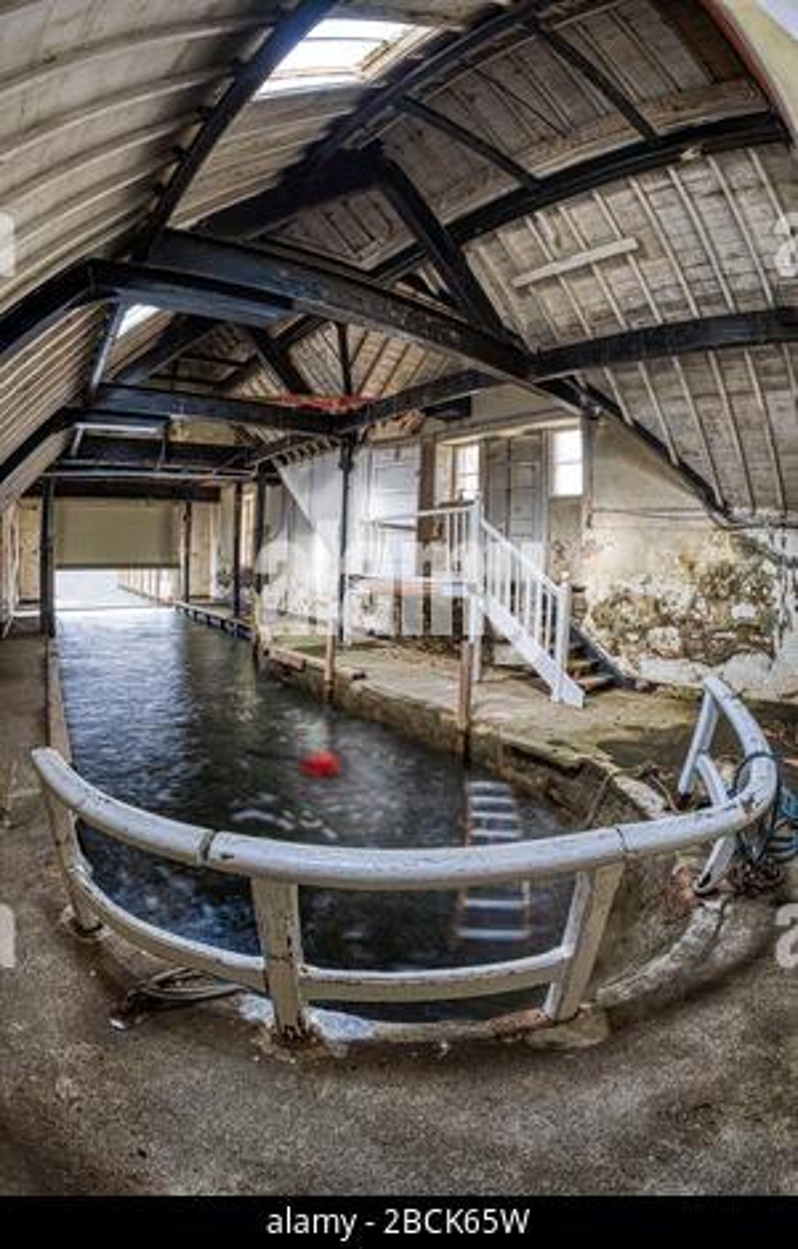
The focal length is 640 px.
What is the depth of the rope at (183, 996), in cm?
190.0
